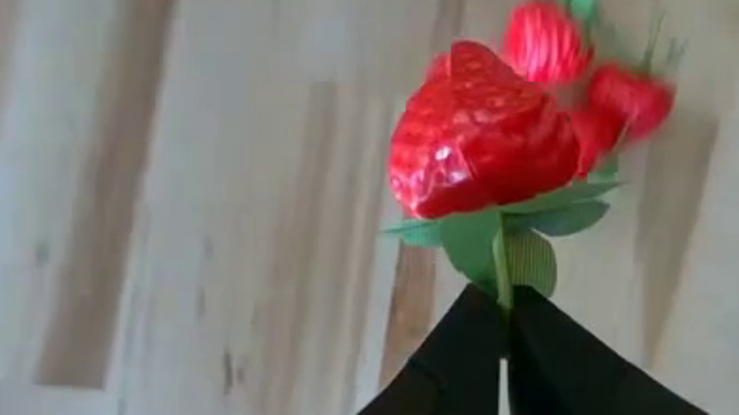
From this vantage point, how far off is the point at (0, 306)? Measure in centimeters.
The camera is 20.2 centimeters from the point at (0, 306).
Estimate how far from the lens the point at (702, 251) is. Measure in centimeters.
It's 23.7 centimeters away.
which is deeper the point at (124, 152) or the point at (523, 366)
The point at (124, 152) is more distant.
Find the depth of the point at (324, 355). Measure in centimeters.
Looks like 21.5 centimeters.
